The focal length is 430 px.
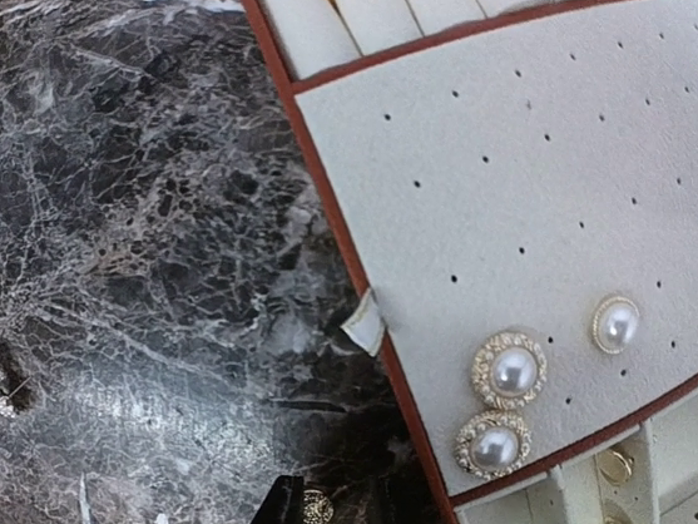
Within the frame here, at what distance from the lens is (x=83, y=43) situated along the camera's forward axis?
0.107m

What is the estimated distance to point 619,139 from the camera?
2.98 inches

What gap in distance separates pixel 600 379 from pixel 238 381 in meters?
0.086

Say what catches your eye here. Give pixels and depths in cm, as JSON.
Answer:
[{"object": "tiny gold stud", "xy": [316, 510], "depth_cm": 10.5}, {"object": "slotted tray", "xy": [513, 162], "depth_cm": 7.7}]

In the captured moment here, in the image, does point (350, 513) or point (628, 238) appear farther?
point (350, 513)

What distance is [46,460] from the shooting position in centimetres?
11.1

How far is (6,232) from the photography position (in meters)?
0.110

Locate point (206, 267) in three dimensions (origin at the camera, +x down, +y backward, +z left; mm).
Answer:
(1, -105, 36)

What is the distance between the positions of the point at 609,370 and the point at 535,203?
39mm

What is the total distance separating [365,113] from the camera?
0.078 meters

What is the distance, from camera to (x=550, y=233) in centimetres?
7.7

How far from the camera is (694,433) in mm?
87

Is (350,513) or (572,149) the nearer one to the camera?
(572,149)

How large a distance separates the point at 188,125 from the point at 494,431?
10.3cm

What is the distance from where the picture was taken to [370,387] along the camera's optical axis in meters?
0.104

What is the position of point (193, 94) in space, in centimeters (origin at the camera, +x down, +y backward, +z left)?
(-4.5, -10.5, 4.2)

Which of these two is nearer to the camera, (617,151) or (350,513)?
(617,151)
